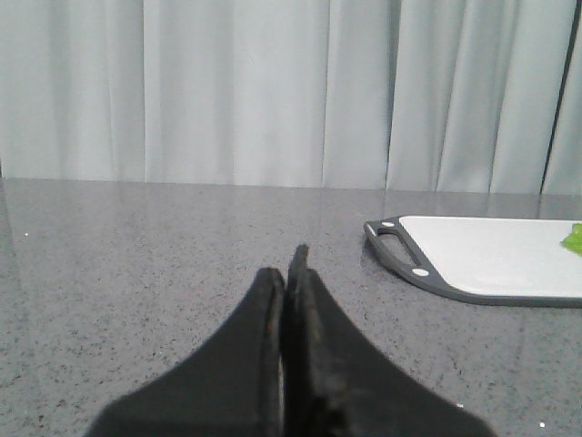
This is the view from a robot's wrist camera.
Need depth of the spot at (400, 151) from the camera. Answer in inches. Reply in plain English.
The camera is separated from the spot at (400, 151) by 30.9in.
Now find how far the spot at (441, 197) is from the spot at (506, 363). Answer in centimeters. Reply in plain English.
From the spot at (506, 363) to the spot at (441, 197) it is 48.8cm.
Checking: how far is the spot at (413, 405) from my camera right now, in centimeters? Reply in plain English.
The spot at (413, 405) appears at a camera distance of 6.1cm.
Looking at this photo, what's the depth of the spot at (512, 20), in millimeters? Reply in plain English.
Along the camera's viewing axis, the spot at (512, 20) is 746mm out.
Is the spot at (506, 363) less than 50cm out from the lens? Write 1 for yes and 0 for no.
1
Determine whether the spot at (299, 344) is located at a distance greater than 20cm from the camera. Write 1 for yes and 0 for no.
0
